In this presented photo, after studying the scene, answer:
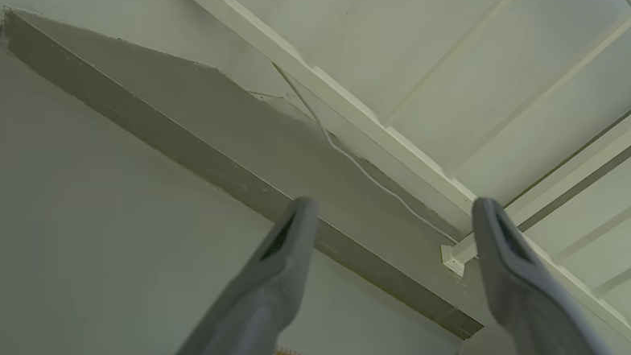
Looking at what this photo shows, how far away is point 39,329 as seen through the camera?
19.39 inches

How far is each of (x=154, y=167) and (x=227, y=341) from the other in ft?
2.400

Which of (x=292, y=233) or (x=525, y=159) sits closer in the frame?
(x=292, y=233)

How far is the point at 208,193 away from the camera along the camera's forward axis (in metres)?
0.780

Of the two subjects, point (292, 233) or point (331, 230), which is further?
point (331, 230)

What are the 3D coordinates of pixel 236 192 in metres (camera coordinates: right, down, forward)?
(-0.151, 0.029, 0.800)

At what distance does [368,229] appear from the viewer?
2.865 feet

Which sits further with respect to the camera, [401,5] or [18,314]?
[401,5]

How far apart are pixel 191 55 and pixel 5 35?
0.308 metres

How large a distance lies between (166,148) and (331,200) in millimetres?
335

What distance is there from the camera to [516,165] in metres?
0.932

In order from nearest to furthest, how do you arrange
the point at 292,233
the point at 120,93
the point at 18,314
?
the point at 292,233 → the point at 18,314 → the point at 120,93

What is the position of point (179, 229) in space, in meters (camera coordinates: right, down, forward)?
(-0.221, 0.085, 0.692)

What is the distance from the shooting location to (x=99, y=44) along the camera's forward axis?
0.761 m

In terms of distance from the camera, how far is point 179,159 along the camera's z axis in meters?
0.780

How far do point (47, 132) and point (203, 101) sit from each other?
0.864 feet

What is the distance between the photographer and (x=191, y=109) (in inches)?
31.24

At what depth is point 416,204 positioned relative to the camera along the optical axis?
3.595 feet

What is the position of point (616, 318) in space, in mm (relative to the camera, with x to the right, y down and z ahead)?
(844, 398, 974)

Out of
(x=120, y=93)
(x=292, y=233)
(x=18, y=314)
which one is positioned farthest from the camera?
(x=120, y=93)

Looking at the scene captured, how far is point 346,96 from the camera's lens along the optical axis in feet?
2.623

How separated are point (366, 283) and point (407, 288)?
0.318ft

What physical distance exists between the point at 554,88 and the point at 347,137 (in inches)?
20.29
